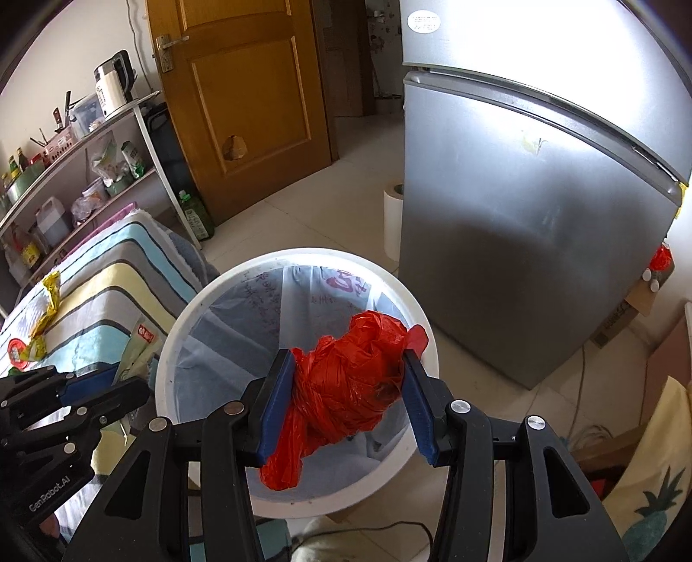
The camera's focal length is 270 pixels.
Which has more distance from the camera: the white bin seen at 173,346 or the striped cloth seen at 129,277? The striped cloth
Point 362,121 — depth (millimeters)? 2131 mm
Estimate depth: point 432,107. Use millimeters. 332 mm
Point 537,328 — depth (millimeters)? 414 mm
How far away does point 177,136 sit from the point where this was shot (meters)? 0.792 m
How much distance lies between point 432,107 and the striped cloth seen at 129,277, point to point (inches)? 19.3 in
